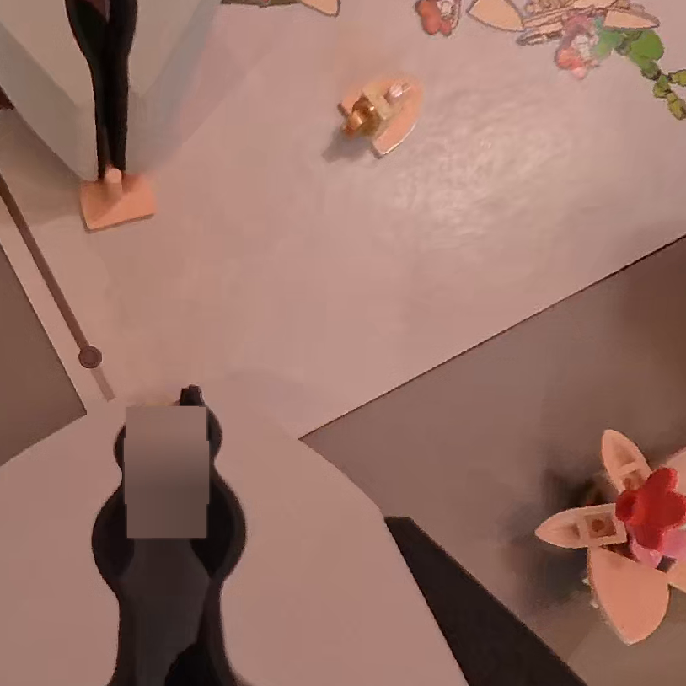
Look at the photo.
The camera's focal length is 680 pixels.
Guess how far point [302, 179] is from the lens. In cm, please.
=> 16.7 cm, roughly.
Guess how far point [231, 413] is from the lens. In cm, please.
=> 11.7 cm, roughly.
Guess how far point [216, 561] is from the lens. In cm, please.
=> 10.0 cm, roughly.
Guess how far the tan connector @ [382, 104] is from the lens. In cm, please.
=> 16.7 cm, roughly.
